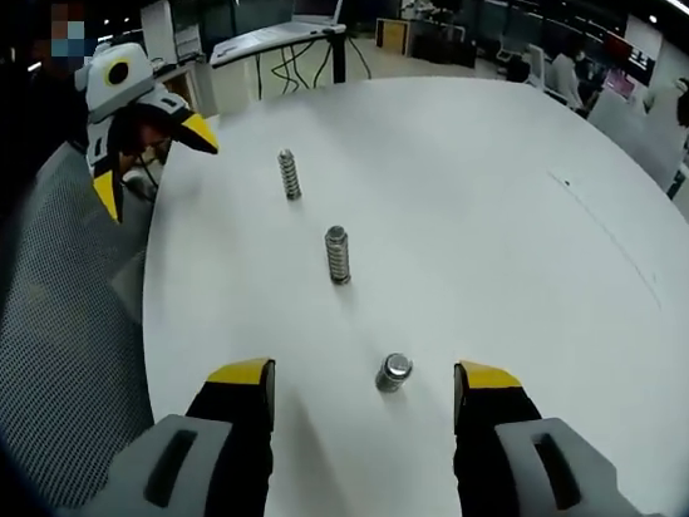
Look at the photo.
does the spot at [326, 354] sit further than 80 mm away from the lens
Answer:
yes
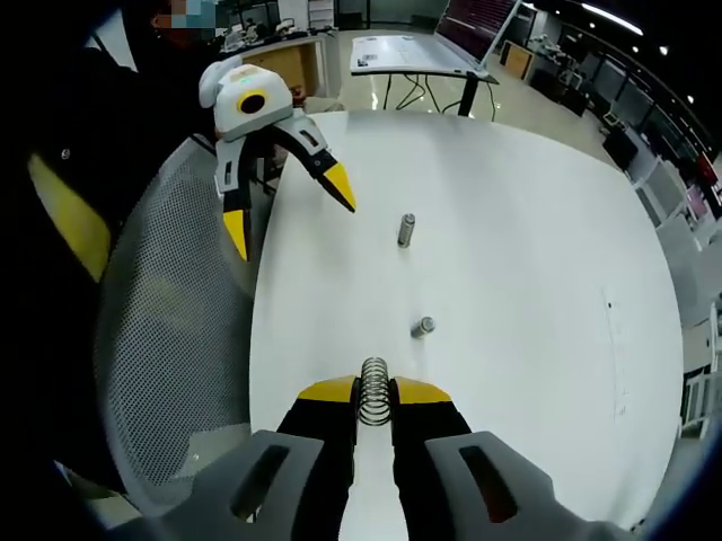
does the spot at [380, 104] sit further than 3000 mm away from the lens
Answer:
no
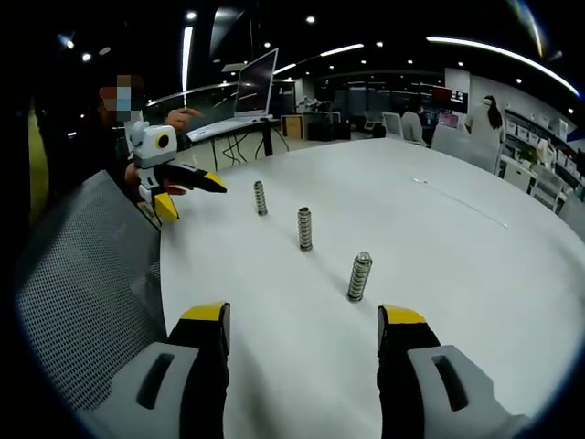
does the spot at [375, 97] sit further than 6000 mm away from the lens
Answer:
no
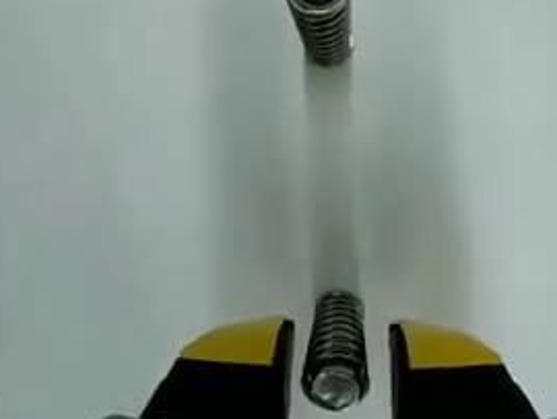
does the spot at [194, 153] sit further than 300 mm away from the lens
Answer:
no
